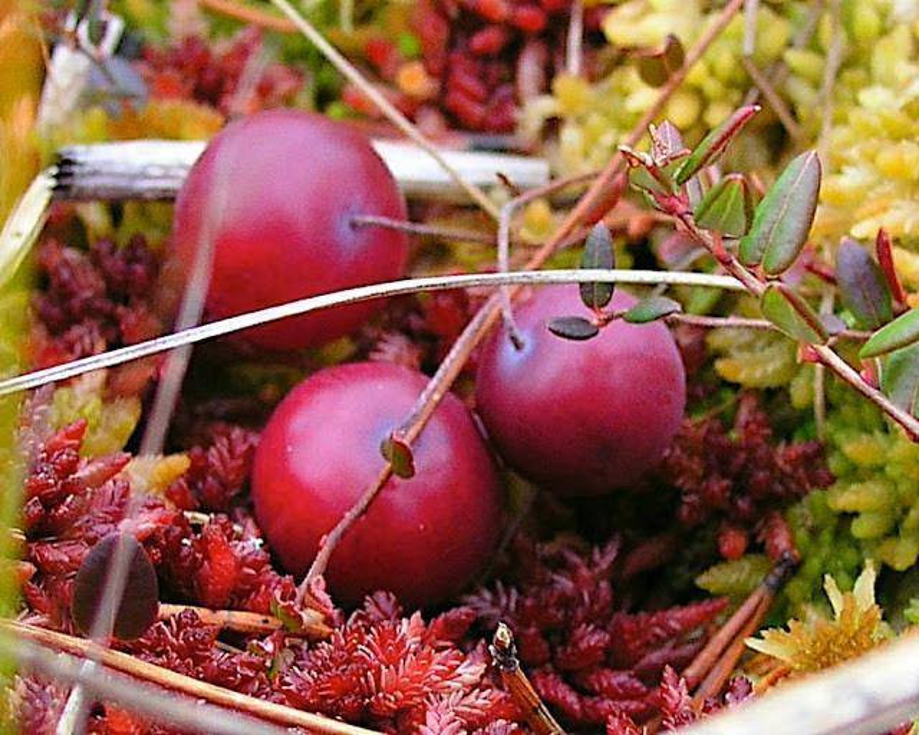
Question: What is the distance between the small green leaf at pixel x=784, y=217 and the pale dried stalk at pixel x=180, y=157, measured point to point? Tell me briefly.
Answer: Somewhere around 4.5 centimeters.

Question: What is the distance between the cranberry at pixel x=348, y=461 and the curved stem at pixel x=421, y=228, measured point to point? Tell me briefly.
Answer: Somewhere around 1.7 centimeters.

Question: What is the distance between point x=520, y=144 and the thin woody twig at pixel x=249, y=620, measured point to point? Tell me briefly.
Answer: Somewhere around 4.8 centimeters.

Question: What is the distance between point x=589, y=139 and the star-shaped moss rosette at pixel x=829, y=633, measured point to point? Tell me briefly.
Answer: Somewhere around 4.5 centimeters.

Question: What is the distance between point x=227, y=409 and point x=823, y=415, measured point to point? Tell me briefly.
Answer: Somewhere around 3.4 centimeters.

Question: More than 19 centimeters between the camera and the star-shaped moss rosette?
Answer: No

